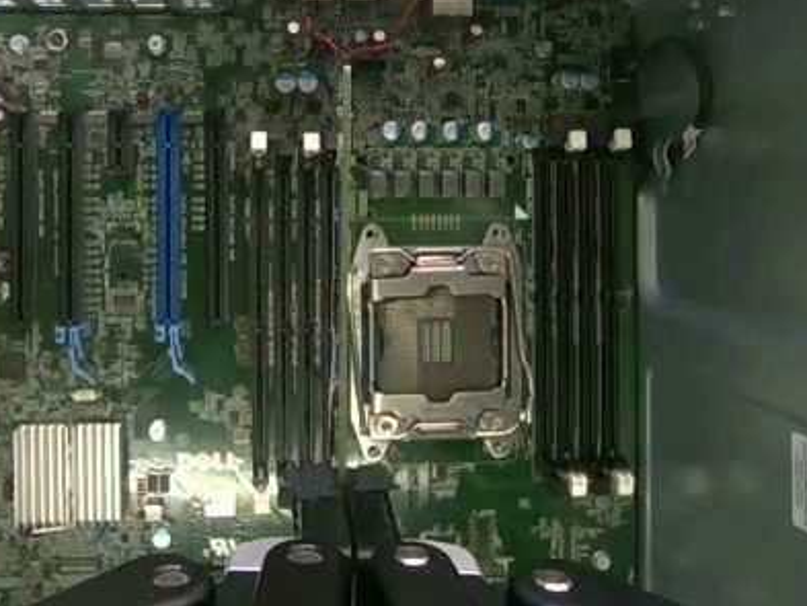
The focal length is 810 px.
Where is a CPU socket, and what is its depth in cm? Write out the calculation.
Pixel: (440, 360)
Opposite edges: (441, 247), (441, 438)
Size in the image = 438 - 247 = 191 px
Physical size ≈ 8.3 cm
Distance from the camera = focal length * physical size / size in the image = 810 * 8.3 / 191 = 35.2 cm
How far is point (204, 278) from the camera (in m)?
0.35
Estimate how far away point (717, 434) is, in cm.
30.3
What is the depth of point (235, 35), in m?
0.35
